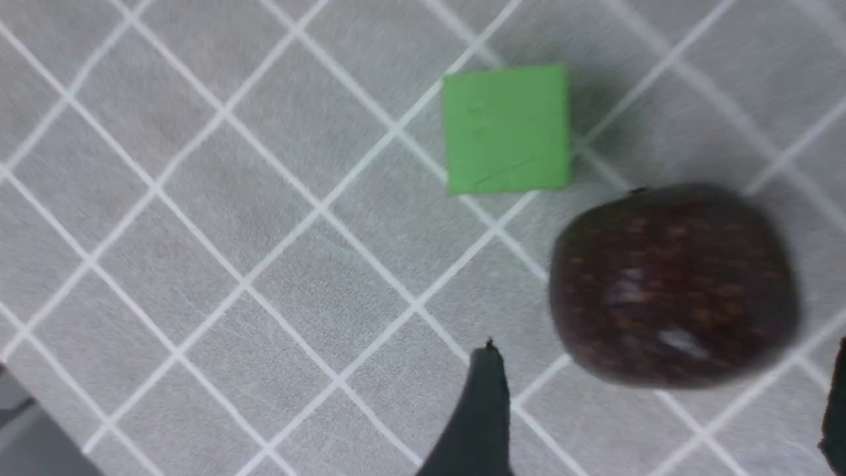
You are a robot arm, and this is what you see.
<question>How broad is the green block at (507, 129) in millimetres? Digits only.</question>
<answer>35</answer>
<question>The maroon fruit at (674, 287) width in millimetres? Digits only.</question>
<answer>62</answer>
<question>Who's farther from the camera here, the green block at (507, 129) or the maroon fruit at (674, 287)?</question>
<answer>green block</answer>
